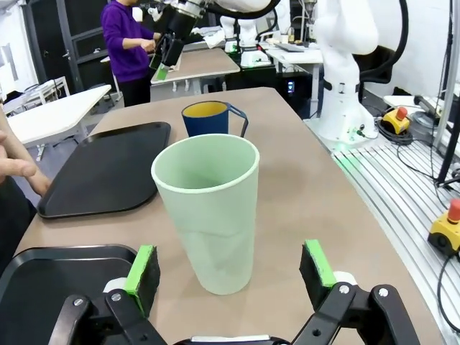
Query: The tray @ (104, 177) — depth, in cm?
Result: 48.9
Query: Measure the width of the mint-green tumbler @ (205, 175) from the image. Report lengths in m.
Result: 0.075
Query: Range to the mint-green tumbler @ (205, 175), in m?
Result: 0.259
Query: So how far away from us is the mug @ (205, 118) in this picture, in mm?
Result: 390
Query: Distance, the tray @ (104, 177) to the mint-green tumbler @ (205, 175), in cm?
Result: 32.5
